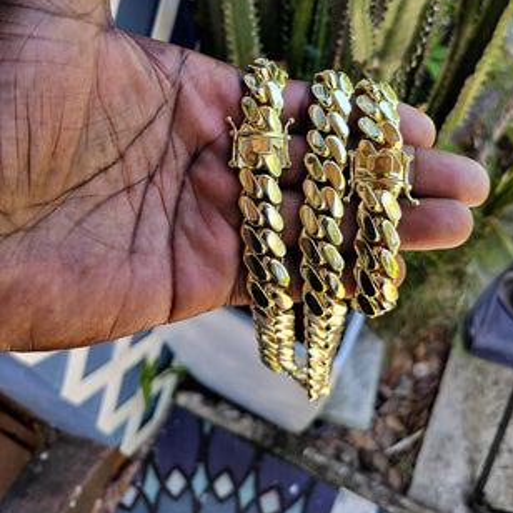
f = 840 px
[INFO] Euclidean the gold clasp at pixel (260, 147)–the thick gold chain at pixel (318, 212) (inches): 1
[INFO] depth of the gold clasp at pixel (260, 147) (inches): 11
